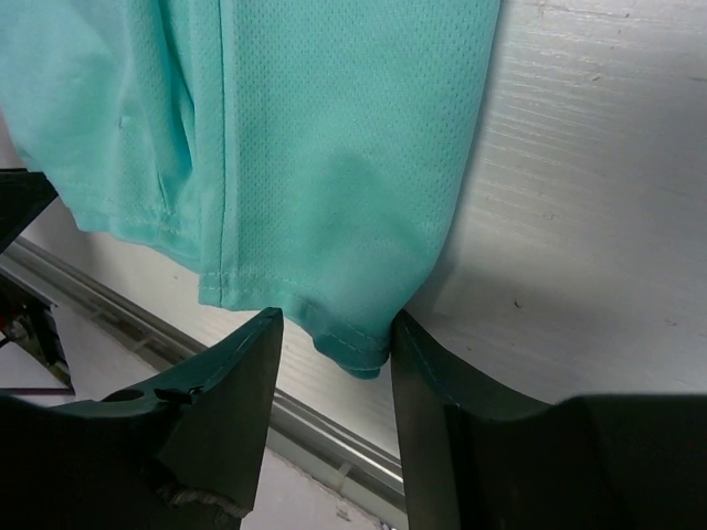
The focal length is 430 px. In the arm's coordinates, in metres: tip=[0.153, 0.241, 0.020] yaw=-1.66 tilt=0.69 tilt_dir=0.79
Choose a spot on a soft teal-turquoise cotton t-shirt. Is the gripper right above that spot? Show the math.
Soft teal-turquoise cotton t-shirt: pixel (278, 144)
Spot straight below the gripper: (335, 319)
Error right in the image ~ -0.021 m
Error up in the image ~ 0.057 m
Image right, in the arm's axes = (cos(yaw), sin(yaw)) = (cos(-1.66), sin(-1.66)) = (-0.089, -0.996)
Image up, in the arm's axes = (-sin(yaw), cos(yaw)) = (0.996, -0.089)
Move = error right * image right + error up * image up = -0.021 * (-0.089, -0.996) + 0.057 * (0.996, -0.089) = (0.059, 0.016) m
Goal = tip + move = (0.153, 0.241) + (0.059, 0.016) = (0.212, 0.257) m
Length of the move = sqrt(0.059**2 + 0.016**2) = 0.061 m
Lined up (within 0.02 m)? 0.061 >= 0.02, so no
